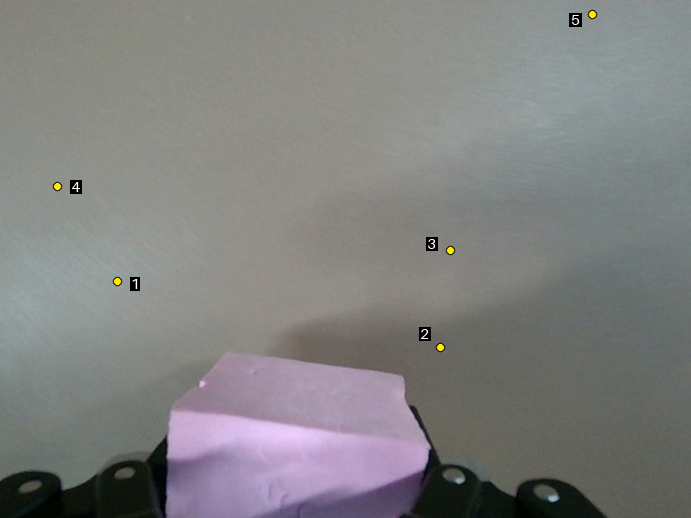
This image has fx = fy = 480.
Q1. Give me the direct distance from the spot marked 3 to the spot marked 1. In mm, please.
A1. 144

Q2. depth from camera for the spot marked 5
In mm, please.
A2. 214

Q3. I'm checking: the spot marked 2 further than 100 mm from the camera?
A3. Yep.

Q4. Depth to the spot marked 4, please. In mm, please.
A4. 199

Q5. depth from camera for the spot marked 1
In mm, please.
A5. 202

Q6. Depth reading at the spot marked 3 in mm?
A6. 212

